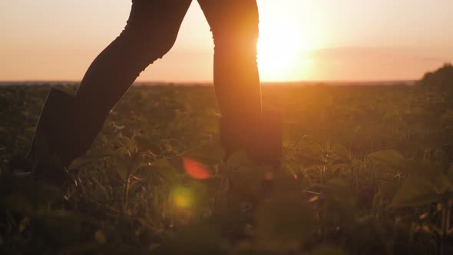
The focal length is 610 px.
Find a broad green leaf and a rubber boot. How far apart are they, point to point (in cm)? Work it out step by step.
Broad green leaf: at (284, 220), depth: about 106.0 cm
Rubber boot: at (54, 138), depth: about 171.6 cm
Offset across the image: about 59.3 cm
Depth offset = 171.6 - 106.0 = 65.6 cm
Straight-line distance = sqrt(offset across the image^2 + depth offset^2) = sqrt(59.3^2 + 65.6^2) = 88.4 cm
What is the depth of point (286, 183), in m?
1.43
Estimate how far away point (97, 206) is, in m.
1.59
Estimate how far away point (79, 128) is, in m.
1.72
